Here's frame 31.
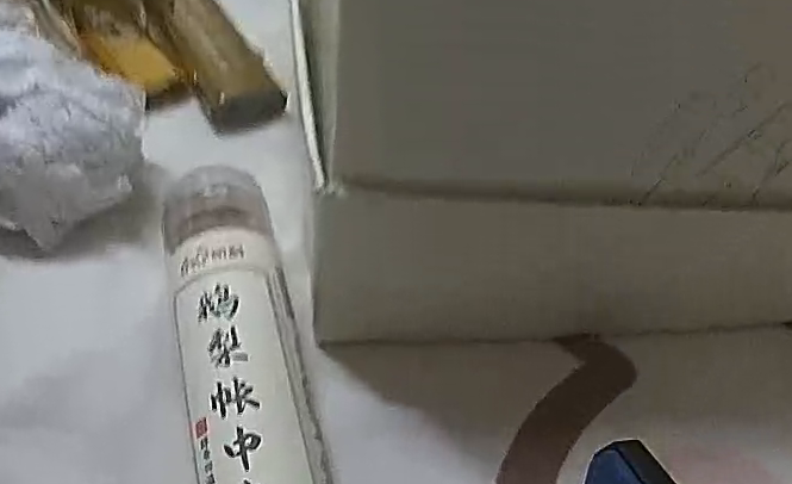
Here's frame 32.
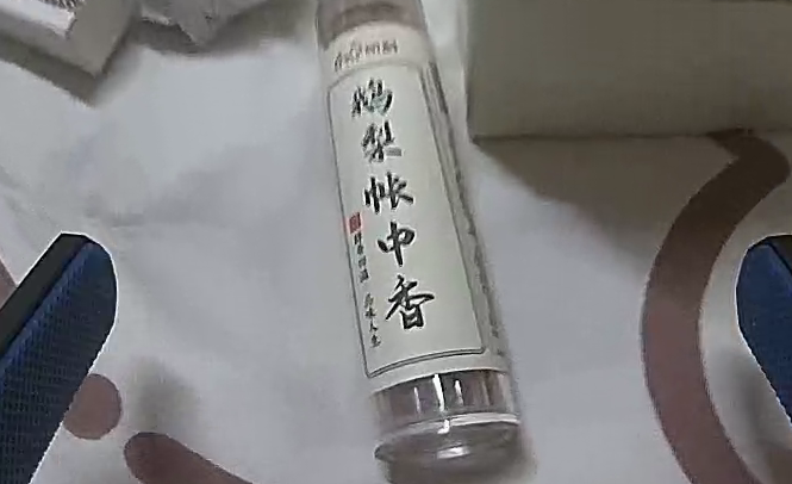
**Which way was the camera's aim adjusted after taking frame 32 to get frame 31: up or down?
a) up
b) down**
a

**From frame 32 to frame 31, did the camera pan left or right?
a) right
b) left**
a

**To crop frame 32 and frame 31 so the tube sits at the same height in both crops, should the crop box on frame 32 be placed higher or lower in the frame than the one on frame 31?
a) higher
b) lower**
a

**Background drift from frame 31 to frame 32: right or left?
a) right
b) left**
a

